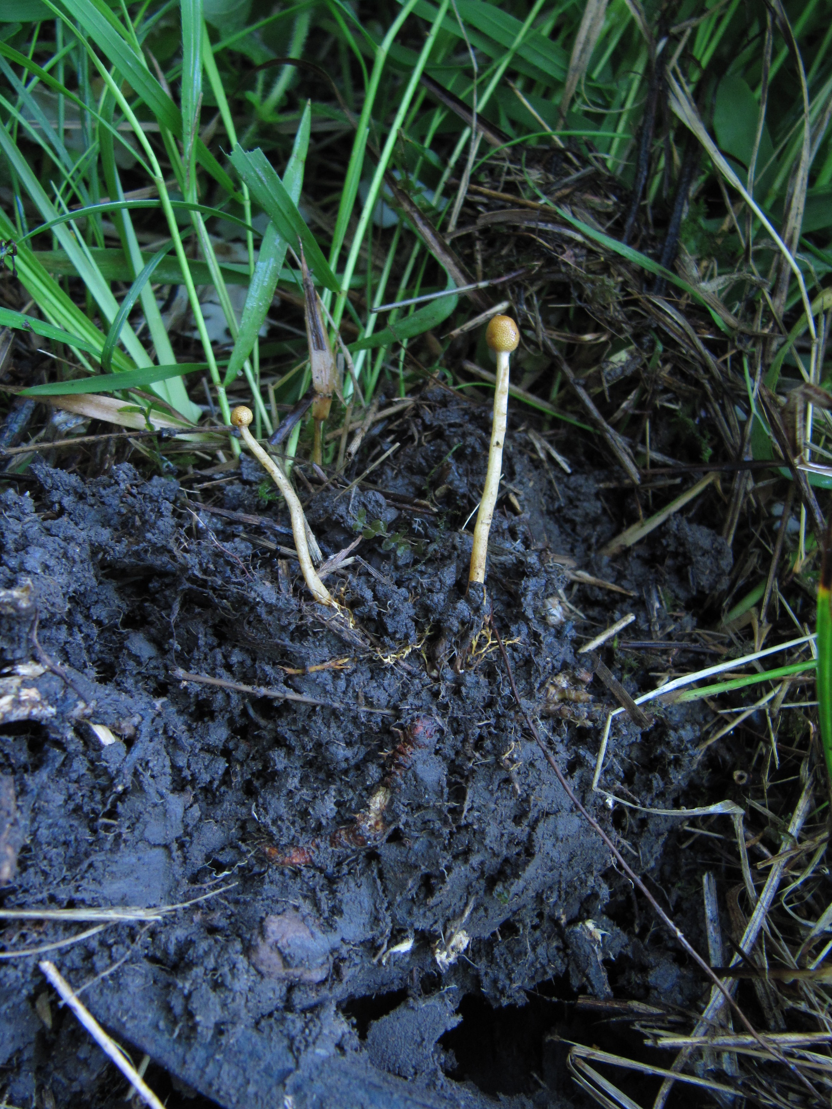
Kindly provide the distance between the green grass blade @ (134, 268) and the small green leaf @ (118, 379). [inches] The distance separating the green grass blade @ (134, 268) and the small green leaf @ (118, 379) is roughly 1.7 in.
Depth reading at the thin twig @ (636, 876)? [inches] Along the camera's viewing axis, the thin twig @ (636, 876) is 7.1 in out.
